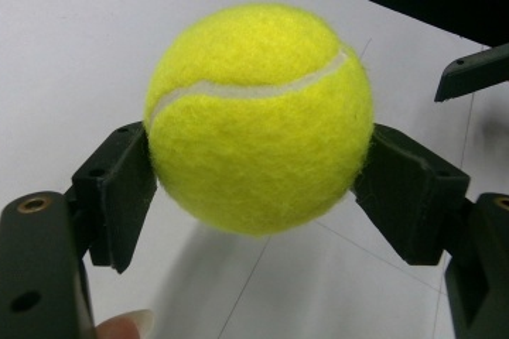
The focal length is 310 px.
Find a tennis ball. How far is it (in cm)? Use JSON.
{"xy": [259, 116], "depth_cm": 5.8}
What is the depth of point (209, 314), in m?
0.142
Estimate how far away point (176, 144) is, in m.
0.066
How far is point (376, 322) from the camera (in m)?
0.151
